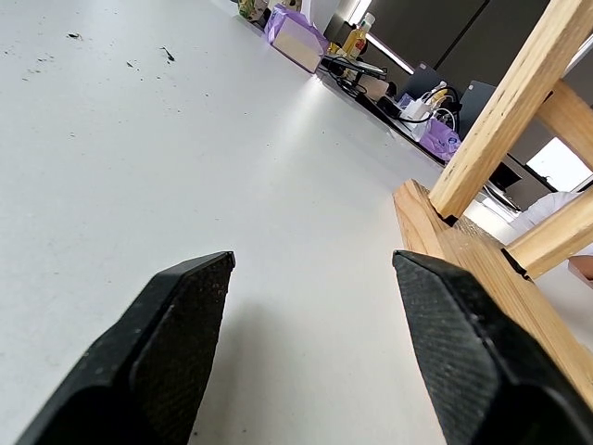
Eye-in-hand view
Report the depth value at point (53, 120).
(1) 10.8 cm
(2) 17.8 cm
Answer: (1)
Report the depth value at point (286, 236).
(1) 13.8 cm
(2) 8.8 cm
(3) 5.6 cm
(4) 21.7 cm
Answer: (1)
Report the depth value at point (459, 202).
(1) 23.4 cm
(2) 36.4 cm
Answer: (1)
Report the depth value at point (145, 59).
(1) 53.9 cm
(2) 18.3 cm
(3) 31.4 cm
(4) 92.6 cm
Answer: (2)
